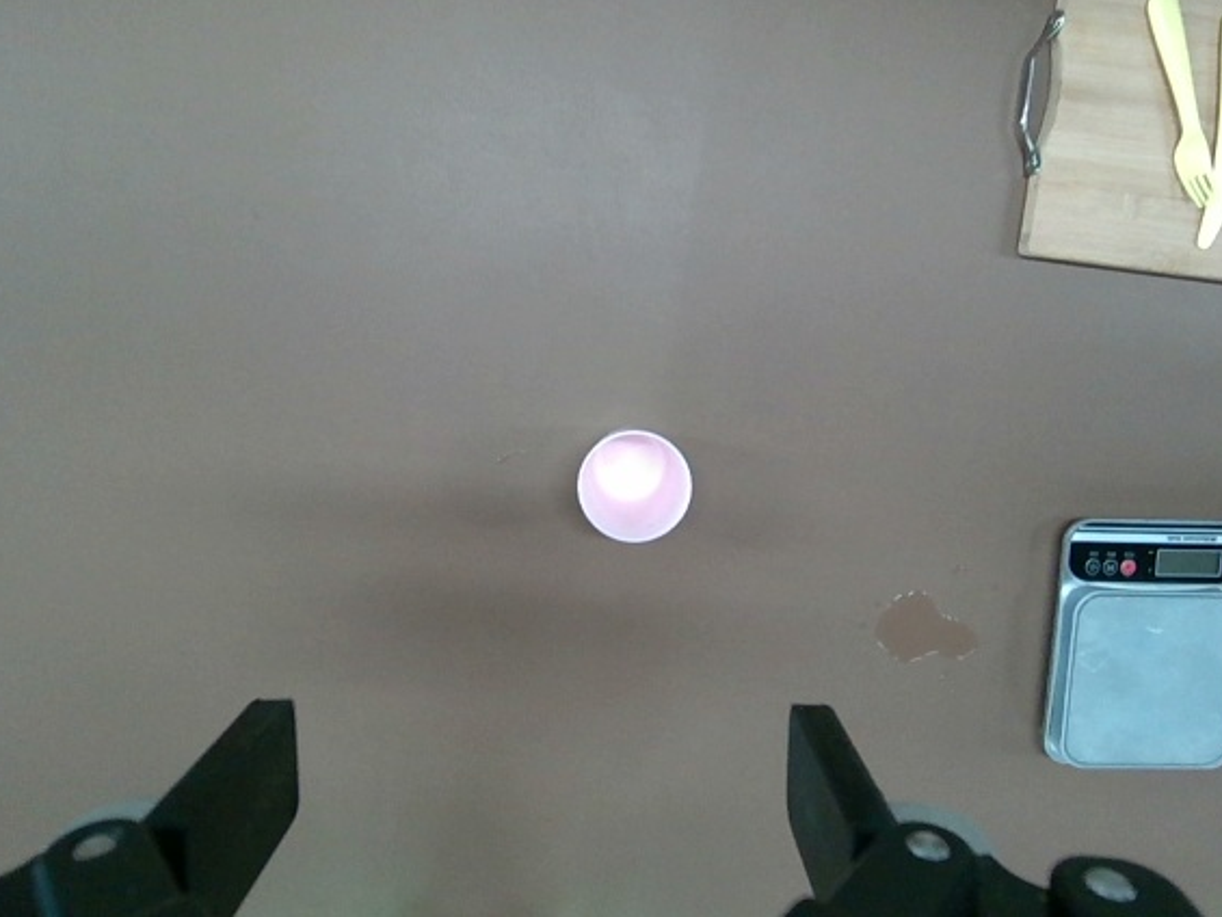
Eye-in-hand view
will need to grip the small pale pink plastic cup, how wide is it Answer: ~85 mm
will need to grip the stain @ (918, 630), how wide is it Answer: ~47 mm
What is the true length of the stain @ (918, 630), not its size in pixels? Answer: ~66 mm
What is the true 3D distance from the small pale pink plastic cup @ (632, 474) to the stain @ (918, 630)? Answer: ~269 mm
